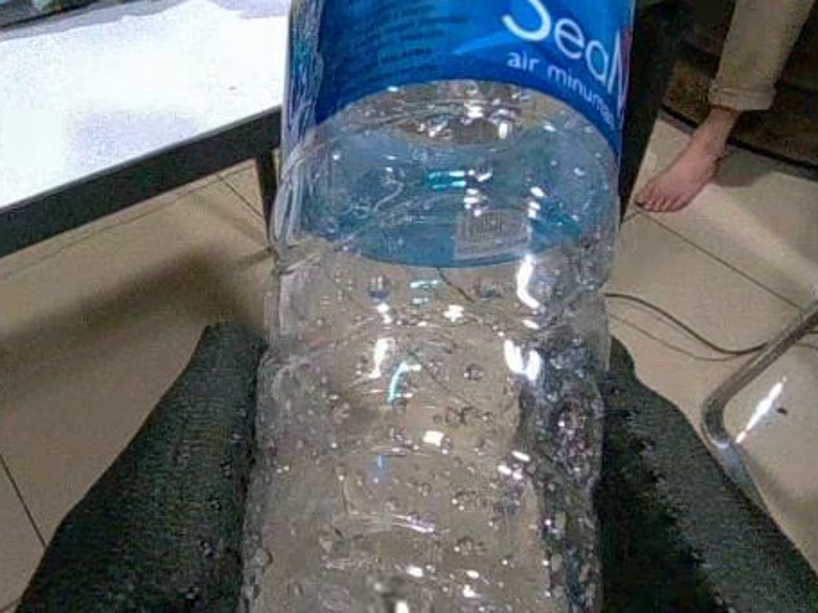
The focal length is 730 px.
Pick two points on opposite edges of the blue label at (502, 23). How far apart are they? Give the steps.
Real size ≈ 4.3 cm
Edges: (296, 19), (630, 27)
Size in pixels = √((630 − 296)² + (27 − 19)²) = 334 px
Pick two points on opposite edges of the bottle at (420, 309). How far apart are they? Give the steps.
Real size ≈ 3.8 cm
Edges: (270, 301), (605, 321)
Size in pixels = √((605 − 270)² + (321 − 301)²) = 336 px
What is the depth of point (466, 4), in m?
0.08
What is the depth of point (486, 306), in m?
0.07
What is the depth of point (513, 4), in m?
0.08
